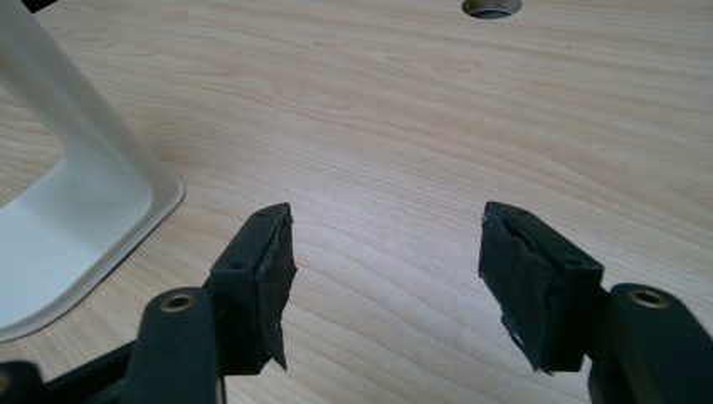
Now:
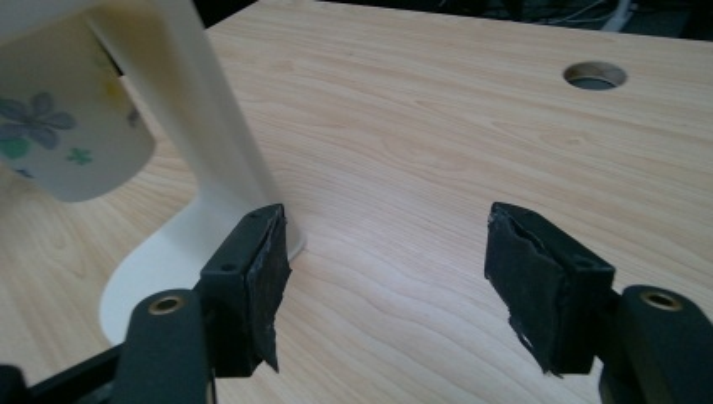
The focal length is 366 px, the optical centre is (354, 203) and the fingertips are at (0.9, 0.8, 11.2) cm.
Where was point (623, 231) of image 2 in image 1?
[504, 152]
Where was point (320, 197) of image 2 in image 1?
[203, 148]
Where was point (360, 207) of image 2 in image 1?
[245, 154]
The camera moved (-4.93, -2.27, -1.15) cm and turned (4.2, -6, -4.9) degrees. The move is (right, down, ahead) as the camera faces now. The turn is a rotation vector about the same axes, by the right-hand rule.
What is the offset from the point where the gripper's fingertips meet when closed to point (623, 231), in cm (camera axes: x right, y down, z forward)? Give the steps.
In image 1: (504, 152)
Lens distortion: small
Corrected for the turn = (504, 152) rotated by (-4.2, 6, 4.9) degrees = (553, 192)
Parallax in x = 553 - 623 = -70 px
Pixels from centre = 553 - 354 = 199 px
Depth = (focal length * move right - pixels from centre * move ahead) / parallax = (366 * (-4.93) - 199 * (-1.15)) / (-70) = (-1804.38 - (-228.85)) / (-70) = -1575.53 / (-70) = 22.5 cm
Right of the camera ≈ 16.7 cm
Down from the camera ≈ 1.8 cm
Offset = (right, down, depth) - fingertips = (16.7, 1.8, 22.5) - (0.9, 0.8, 11.2) = (15.8, 1.0, 11.3) cm
Between the fingers? no
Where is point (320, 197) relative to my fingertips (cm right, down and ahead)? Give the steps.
In image 1: (203, 148)
Lens distortion: small
Corrected for the turn = (203, 148) rotated by (-4.2, 6, 4.9) degrees = (251, 166)
Parallax in x = 251 - 320 = -69 px
Pixels from centre = 251 - 354 = -103 px
Depth = (focal length * move right - pixels from centre * move ahead) / parallax = (366 * (-4.93) - (-103) * (-1.15)) / (-69) = (-1804.38 - 118.45) / (-69) = -1922.83 / (-69) = 27.9 cm
Right of the camera = (x - centre x) * depth / focal length = (320 - 354) * 27.9 / 366 = -2.6 cm
Down from the camera = (y - centre y) * depth / focal length = (197 - 203) * 27.9 / 366 = -0.5 cm
Offset = (right, down, depth) - fingertips = (-2.6, -0.5, 27.9) - (0.9, 0.8, 11.2) = (-3.5, -1.3, 16.7) cm
Between the fingers? no
